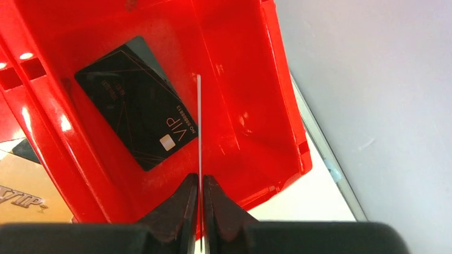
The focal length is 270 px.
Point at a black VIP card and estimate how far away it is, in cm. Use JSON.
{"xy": [125, 83], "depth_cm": 18.4}
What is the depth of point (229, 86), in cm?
19.7
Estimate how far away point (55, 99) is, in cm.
10.7
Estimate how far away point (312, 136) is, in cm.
26.9
